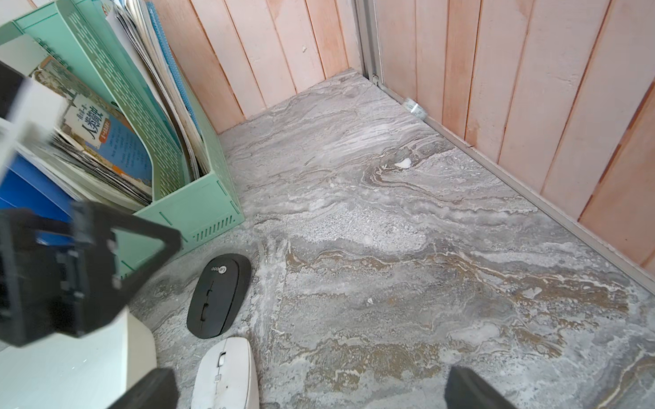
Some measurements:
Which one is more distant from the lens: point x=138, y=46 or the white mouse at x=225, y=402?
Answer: Point x=138, y=46.
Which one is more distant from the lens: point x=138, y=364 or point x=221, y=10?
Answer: Point x=221, y=10.
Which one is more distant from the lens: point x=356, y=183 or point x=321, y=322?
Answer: Point x=356, y=183.
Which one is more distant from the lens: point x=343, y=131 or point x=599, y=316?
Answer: Point x=343, y=131.
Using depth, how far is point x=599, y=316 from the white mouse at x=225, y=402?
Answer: 316 millimetres.
